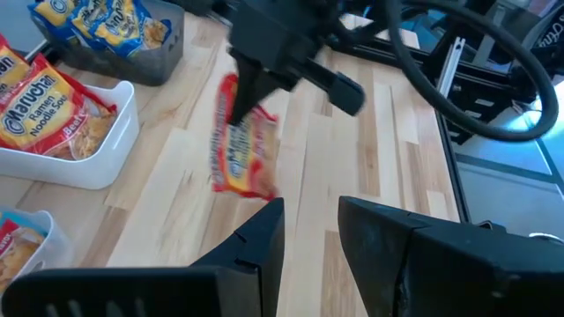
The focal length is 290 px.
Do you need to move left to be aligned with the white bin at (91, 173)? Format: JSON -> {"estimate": true}
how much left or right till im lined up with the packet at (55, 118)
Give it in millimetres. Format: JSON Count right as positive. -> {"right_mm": -291}
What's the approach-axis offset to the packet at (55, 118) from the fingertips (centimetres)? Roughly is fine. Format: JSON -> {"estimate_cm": 24}
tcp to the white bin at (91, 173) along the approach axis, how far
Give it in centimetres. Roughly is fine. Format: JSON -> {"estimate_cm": 22}
